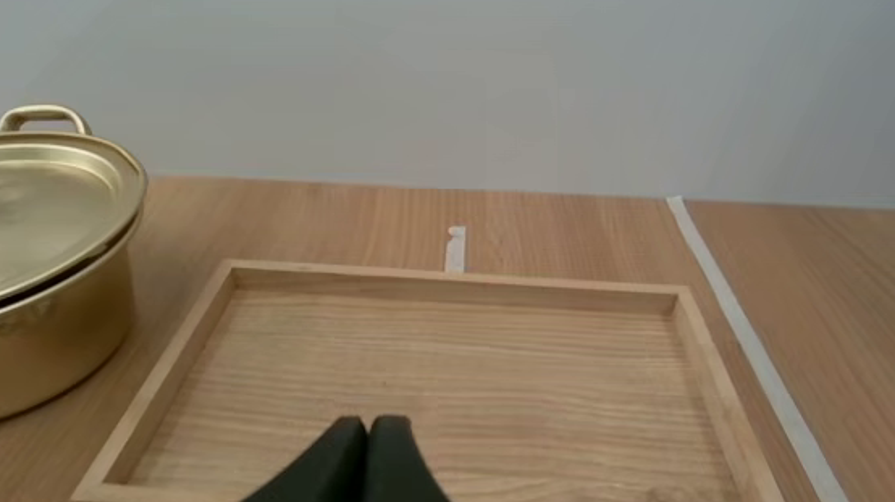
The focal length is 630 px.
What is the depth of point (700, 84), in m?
0.43
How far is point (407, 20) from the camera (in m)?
0.41
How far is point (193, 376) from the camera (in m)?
0.30
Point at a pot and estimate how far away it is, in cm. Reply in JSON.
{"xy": [18, 296], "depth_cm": 24.6}
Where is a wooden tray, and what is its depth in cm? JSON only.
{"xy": [454, 368], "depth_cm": 30.7}
